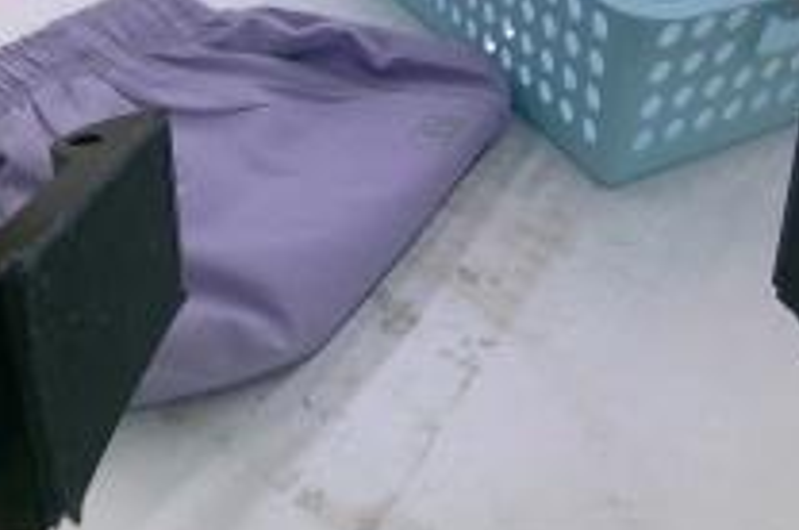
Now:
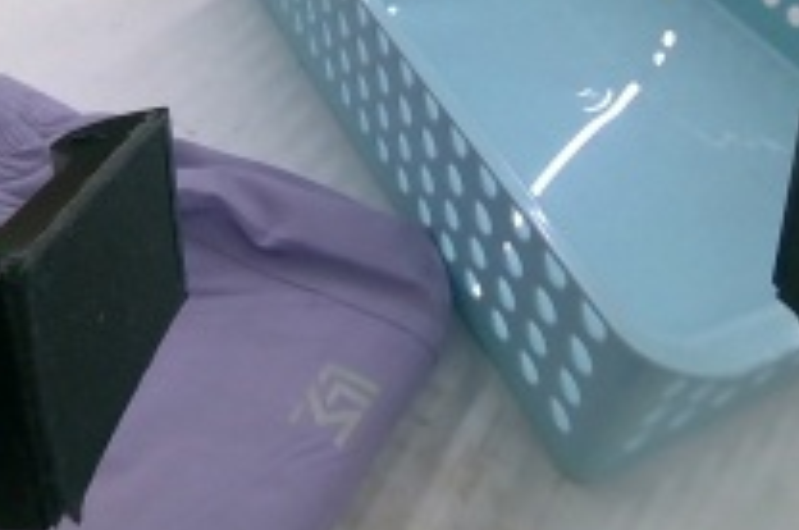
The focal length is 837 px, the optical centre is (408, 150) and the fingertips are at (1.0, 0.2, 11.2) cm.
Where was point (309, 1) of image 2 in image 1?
out of view
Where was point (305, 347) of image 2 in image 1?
[409, 113]
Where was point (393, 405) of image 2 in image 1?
[476, 135]
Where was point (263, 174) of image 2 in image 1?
[375, 28]
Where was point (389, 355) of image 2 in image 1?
[470, 110]
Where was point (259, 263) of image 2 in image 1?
[372, 80]
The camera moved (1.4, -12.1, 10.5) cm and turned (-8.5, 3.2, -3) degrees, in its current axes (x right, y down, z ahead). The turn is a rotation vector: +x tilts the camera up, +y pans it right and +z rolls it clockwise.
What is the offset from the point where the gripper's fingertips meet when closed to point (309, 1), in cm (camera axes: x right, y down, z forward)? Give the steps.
Match in image 1: out of view, so can't triangulate
Estimated depth: about 30.2 cm
Right of the camera = (x - centre x) * depth / focal length = (309 - 408) * 30.2 / 837 = -3.6 cm
Down from the camera = (y - centre y) * depth / focal length = (1 - 150) * 30.2 / 837 = -5.4 cm
From the fingertips = (right, down, depth) - fingertips = (-3.6, -5.4, 30.2) - (1.0, 0.2, 11.2) = (-4.6, -5.6, 19.0) cm
Is that point where the fingertips would close? no
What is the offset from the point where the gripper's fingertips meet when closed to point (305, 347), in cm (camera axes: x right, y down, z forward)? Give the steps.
Match in image 1: (409, 113)
Lens distortion: small
Corrected for the turn = (409, 113) rotated by (8.5, -3.2, 3) degrees = (367, -14)
Parallax in y = -14 - 347 = -361 px
Pixels from centre = -14 - 150 = -164 px
Depth = (focal length * move down - pixels from centre * move ahead) / parallax = (837 * (-12.1) - (-164) * 10.5) / (-361) = (-10127.7 - (-1722)) / (-361) = -8405.7 / (-361) = 23.3 cm
Right of the camera = (x - centre x) * depth / focal length = (305 - 408) * 23.3 / 837 = -2.9 cm
Down from the camera = (y - centre y) * depth / focal length = (347 - 150) * 23.3 / 837 = 5.5 cm
From the fingertips = (right, down, depth) - fingertips = (-2.9, 5.5, 23.3) - (1.0, 0.2, 11.2) = (-3.9, 5.3, 12.1) cm
Is that point where the fingertips would close? no
